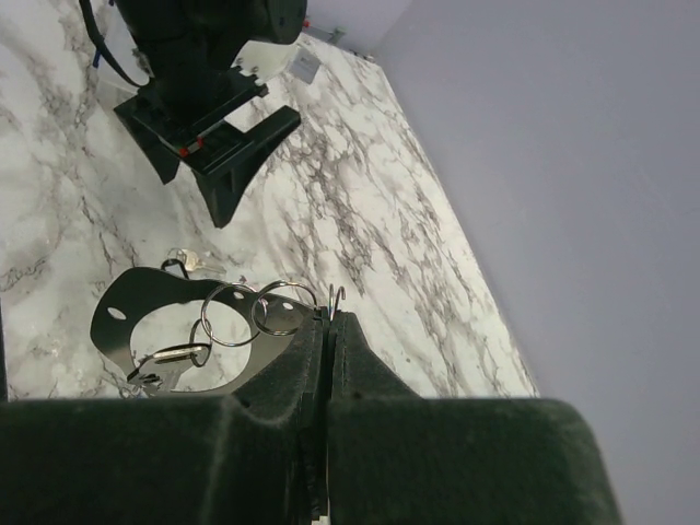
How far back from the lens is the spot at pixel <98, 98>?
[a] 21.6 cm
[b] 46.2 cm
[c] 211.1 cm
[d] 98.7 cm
b
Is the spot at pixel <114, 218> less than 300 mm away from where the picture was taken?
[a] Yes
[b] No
b
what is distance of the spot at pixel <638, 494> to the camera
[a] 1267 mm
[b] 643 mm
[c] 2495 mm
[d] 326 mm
b
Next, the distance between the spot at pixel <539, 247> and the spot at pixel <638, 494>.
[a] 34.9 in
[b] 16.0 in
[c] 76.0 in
b
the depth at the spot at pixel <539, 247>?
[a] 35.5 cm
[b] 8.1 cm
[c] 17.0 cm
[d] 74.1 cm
d
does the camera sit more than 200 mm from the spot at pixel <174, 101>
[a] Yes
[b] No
a
